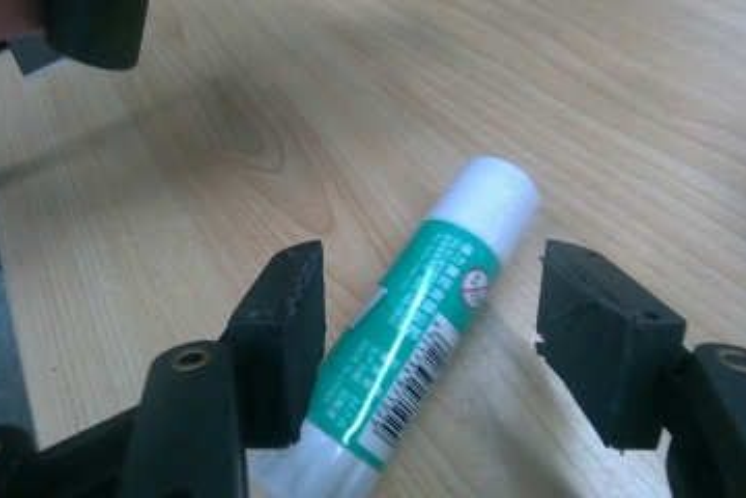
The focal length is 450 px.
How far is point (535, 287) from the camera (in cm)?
12.7
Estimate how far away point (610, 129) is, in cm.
15.8
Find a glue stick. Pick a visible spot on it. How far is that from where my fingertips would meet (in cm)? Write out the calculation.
Where the fingertips would meet: at (430, 274), depth ≈ 11.2 cm
Glue stick: at (382, 368), depth ≈ 9.6 cm
Forward = object depth - fingertip depth = 9.6 - 11.2 = -1.6 cm
Right of the fingertips ≈ -1.2 cm
Down from the fingertips ≈ 1.9 cm
Distance = √(forward² + right² + down²) = √((-1.6)² + (-1.2)² + 1.9²) = 2.8 cm
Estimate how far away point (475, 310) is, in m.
0.110
